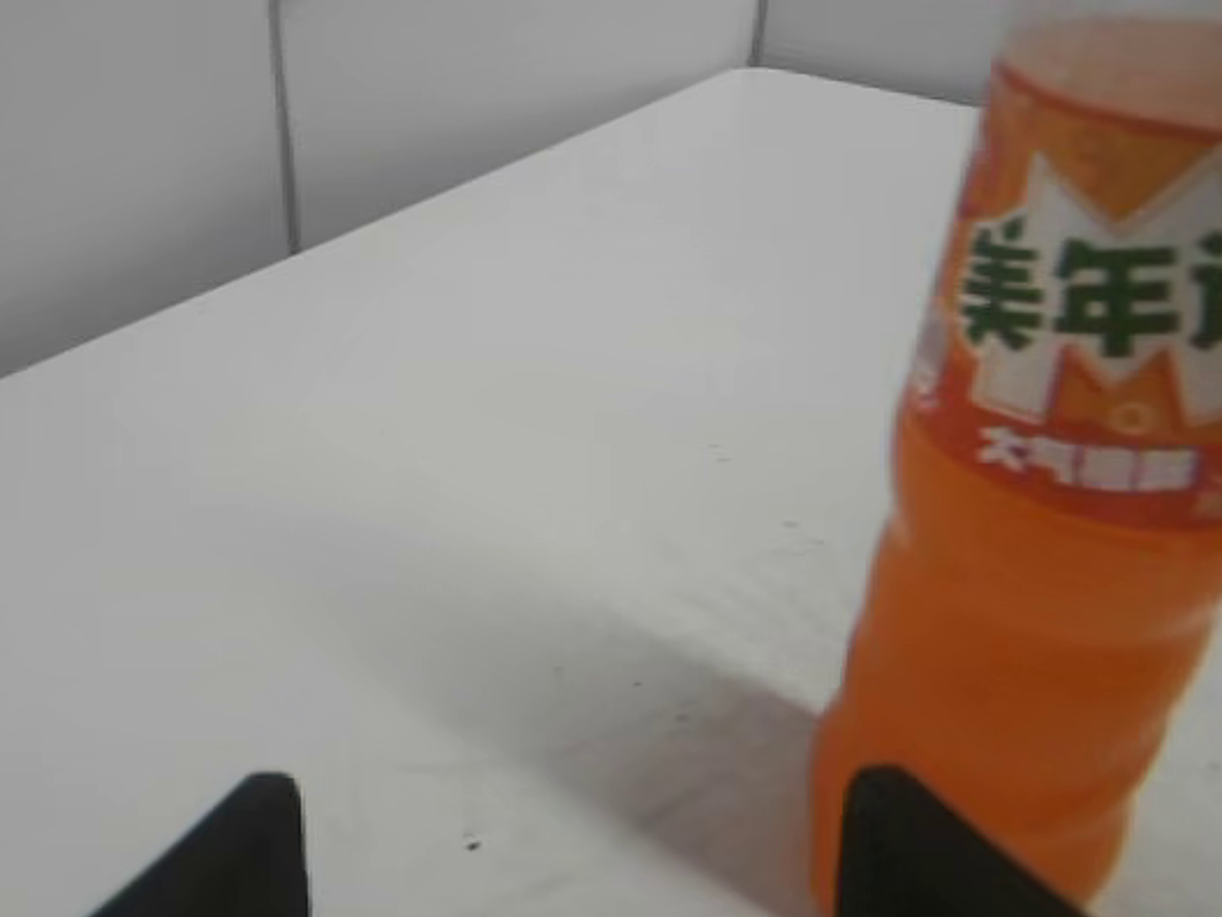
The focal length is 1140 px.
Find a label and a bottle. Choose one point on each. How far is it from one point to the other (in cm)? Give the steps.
Label: pixel (1105, 346), depth ~ 14.4 cm
Bottle: pixel (1093, 415), depth ~ 14.9 cm
Offset across the image ~ 0.8 cm
Depth offset = 14.9 - 14.4 = 0.5 cm
Distance = sqrt(offset across the image**2 + depth offset**2) = sqrt(0.8**2 + 0.5**2) = 0.9 cm
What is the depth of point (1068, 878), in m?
0.203
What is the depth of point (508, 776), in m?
0.252
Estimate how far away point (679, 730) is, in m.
0.264
